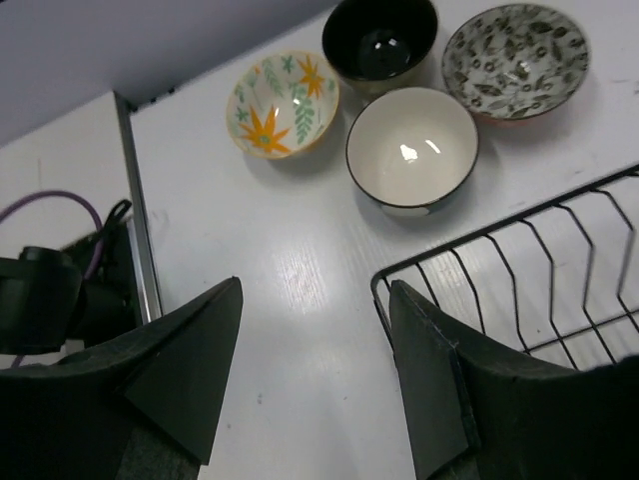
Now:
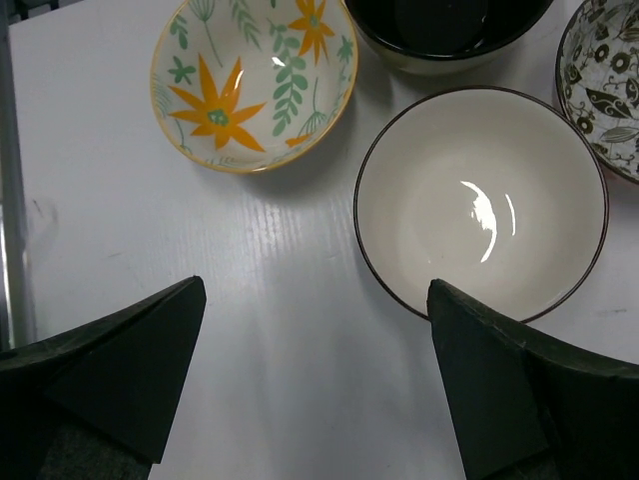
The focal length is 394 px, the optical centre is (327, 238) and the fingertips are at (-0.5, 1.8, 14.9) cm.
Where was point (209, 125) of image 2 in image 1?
[260, 143]
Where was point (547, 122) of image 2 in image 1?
[439, 98]
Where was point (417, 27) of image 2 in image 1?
[373, 70]
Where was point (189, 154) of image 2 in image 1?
[252, 153]
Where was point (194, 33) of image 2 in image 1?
[247, 94]
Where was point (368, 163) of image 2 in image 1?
[350, 142]
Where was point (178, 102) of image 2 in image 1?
[242, 131]
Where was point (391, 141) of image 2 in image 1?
[361, 128]
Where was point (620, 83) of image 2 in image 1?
[492, 78]
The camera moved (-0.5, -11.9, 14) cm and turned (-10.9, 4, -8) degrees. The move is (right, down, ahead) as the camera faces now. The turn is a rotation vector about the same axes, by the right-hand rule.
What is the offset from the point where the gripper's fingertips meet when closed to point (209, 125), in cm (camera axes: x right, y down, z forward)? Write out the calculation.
In image 1: (260, 143)
Lens distortion: small
Corrected for the turn = (260, 143) rotated by (10.9, -4, 8) degrees = (246, 46)
Shift in y = 46 - 125 = -79 px
Pixels from centre = 46 - 238 = -192 px
Depth = (focal length · move down - pixels from centre · move ahead) / shift = (394 · (-11.9) - (-192) · 14) / (-79) = (-4688.6 - (-2688)) / (-79) = -2000.6 / (-79) = 25.3 cm
Right of the camera = (x - centre x) · depth / focal length = (209 - 327) · 25.3 / 394 = -7.6 cm
Down from the camera = (y - centre y) · depth / focal length = (125 - 238) · 25.3 / 394 = -7.3 cm
From the fingertips = (right, down, depth) - fingertips = (-7.6, -7.3, 25.3) - (-0.5, 1.8, 14.9) = (-7.1, -9.1, 10.4) cm
Would the fingertips close on that exact spot? no
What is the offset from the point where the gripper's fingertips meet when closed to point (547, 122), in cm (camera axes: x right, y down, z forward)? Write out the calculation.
In image 1: (439, 98)
Lens distortion: small
Corrected for the turn = (439, 98) rotated by (10.9, -4, 8) degrees = (443, 27)
Shift in x = 443 - 547 = -104 px
Pixels from centre = 443 - 327 = 116 px
Depth = (focal length · move right - pixels from centre · move ahead) / shift = (394 · (-0.5) - 116 · 14) / (-104) = (-197 - 1624) / (-104) = -1821 / (-104) = 17.5 cm
Right of the camera = (x - centre x) · depth / focal length = (547 - 327) · 17.5 / 394 = 9.8 cm
Down from the camera = (y - centre y) · depth / focal length = (122 - 238) · 17.5 / 394 = -5.2 cm
From the fingertips = (right, down, depth) - fingertips = (9.8, -5.2, 17.5) - (-0.5, 1.8, 14.9) = (10.3, -7.0, 2.6) cm
Would the fingertips close on that exact spot? no
